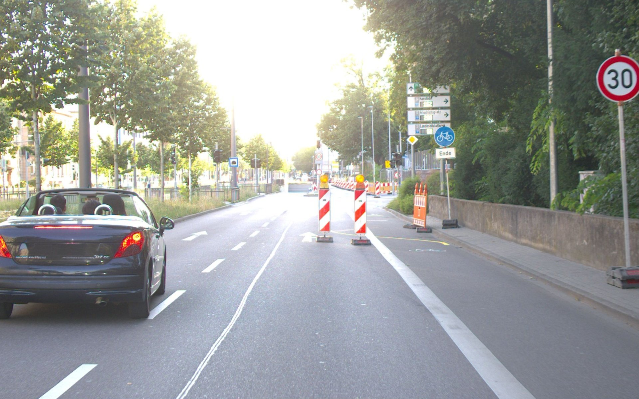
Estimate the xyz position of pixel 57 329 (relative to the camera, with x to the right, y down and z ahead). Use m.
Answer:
(-2.56, 1.31, 11.22)

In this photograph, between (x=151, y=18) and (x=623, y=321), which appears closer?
(x=623, y=321)

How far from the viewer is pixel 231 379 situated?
8.67 meters

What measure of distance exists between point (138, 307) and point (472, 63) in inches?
732

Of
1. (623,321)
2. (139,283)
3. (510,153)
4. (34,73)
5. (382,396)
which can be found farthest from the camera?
(510,153)

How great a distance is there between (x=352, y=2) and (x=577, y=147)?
9.13 meters

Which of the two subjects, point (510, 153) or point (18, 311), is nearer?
point (18, 311)

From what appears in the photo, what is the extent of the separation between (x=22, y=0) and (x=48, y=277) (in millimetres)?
15293

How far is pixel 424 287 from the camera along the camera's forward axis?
15.8m

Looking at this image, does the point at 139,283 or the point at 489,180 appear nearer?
the point at 139,283

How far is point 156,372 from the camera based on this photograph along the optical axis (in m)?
8.83

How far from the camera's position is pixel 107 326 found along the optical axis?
1149cm

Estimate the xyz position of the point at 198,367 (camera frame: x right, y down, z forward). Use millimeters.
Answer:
(-945, 1363, 9072)

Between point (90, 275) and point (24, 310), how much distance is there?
2.96 ft

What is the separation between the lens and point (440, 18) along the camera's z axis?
92.0 ft

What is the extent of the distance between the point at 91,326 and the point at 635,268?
7765 millimetres

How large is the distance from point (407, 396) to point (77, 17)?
61.9 ft

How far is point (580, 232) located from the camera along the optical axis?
18889mm

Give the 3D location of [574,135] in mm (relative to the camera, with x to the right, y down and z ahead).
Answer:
(5297, -1237, 23471)

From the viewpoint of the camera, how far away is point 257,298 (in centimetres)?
1424

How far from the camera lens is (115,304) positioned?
1099cm

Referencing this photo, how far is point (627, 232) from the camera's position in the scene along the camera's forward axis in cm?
1590

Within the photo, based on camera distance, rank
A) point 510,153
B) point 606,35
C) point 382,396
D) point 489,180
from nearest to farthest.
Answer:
point 382,396 < point 606,35 < point 510,153 < point 489,180
